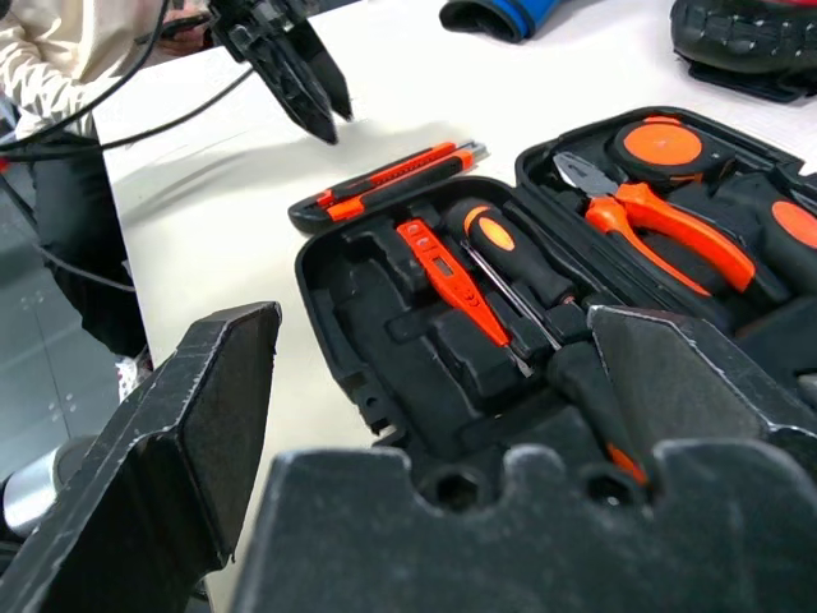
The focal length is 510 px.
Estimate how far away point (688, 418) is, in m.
0.07
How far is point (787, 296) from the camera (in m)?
0.23
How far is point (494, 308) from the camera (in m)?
0.25
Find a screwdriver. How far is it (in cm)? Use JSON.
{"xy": [475, 220], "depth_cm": 29.1}
